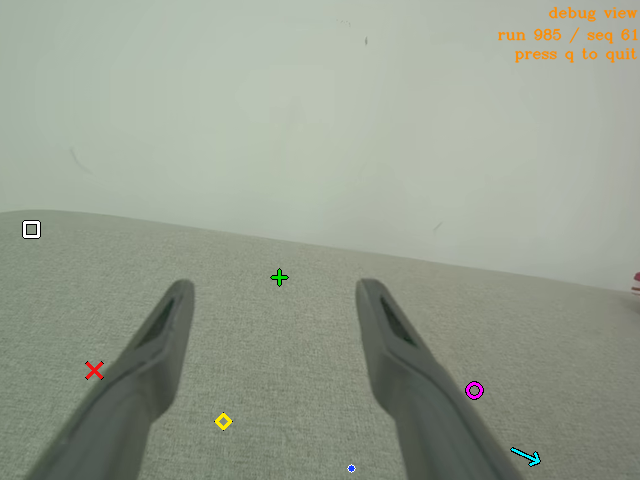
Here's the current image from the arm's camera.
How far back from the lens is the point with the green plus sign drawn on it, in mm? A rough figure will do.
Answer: 362
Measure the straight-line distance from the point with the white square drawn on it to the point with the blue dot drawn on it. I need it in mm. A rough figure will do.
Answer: 380
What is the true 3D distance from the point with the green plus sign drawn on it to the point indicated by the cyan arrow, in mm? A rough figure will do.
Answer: 228
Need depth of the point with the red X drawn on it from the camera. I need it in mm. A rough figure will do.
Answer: 216
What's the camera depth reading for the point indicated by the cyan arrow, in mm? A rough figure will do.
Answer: 232
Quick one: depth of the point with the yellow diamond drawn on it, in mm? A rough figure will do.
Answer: 206
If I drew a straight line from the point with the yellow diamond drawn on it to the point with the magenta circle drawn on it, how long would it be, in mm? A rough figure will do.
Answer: 167
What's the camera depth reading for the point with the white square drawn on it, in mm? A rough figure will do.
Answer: 377
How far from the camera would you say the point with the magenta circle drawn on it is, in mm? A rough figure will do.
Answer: 272
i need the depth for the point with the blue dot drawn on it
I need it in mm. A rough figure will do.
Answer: 199
